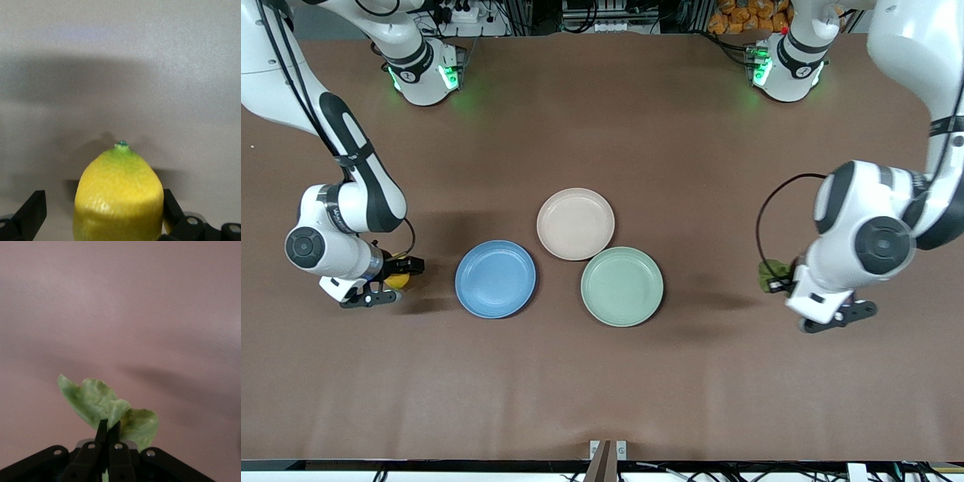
What depth would a depth sensor at the camera report for the lemon @ (119, 196)?
A) 234 mm
B) 159 mm
C) 108 mm
C
how far away is the point at (111, 17) from the camera in this shot
A) 129 mm
B) 243 mm
C) 456 mm
D) 69 mm
A
i need the depth for the point at (32, 202)
A) 238 mm
B) 126 mm
B
At what distance from the camera does the point at (72, 10) appear?
A) 38 mm
B) 70 mm
C) 21 mm
D) 128 mm
D
Of the point at (10, 231) and the point at (92, 67), which is a longer way from the camera?
A) the point at (10, 231)
B) the point at (92, 67)
B
